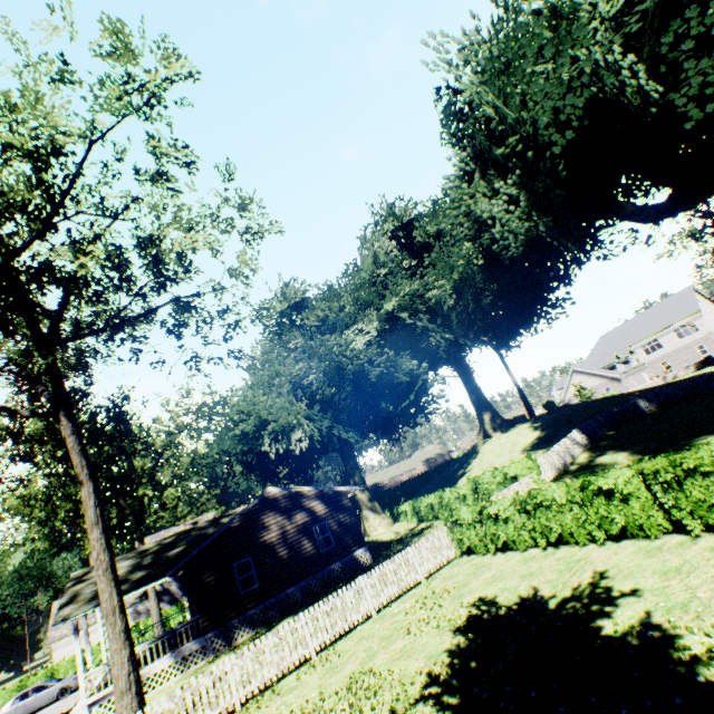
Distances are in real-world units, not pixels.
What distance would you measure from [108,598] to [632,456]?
24.3 m

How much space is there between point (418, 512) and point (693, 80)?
2947cm

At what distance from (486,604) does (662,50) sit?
1569 centimetres

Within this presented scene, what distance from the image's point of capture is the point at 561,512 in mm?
11484

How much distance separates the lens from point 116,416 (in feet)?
50.4

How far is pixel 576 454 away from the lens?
22344 millimetres

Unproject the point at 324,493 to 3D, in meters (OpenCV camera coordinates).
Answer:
(-2.22, 9.23, 24.11)

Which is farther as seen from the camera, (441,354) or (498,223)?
(441,354)

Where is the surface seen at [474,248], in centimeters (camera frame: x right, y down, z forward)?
(1018, -941, 3088)

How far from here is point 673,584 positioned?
23.9ft

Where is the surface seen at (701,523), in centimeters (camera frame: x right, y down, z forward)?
(839, 407, 870)

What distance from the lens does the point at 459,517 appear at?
15438mm

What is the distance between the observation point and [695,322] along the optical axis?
176 ft

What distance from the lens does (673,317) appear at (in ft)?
185

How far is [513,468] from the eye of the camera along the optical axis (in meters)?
20.5

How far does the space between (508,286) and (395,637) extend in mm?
30636

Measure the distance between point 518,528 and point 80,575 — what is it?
77.8 feet

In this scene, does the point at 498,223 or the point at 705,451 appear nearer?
the point at 705,451

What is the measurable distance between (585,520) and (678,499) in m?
3.44

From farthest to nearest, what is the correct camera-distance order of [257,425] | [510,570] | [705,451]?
1. [257,425]
2. [510,570]
3. [705,451]

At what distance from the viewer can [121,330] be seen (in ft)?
41.7

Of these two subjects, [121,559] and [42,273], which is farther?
[121,559]

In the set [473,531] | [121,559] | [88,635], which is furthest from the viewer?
[121,559]
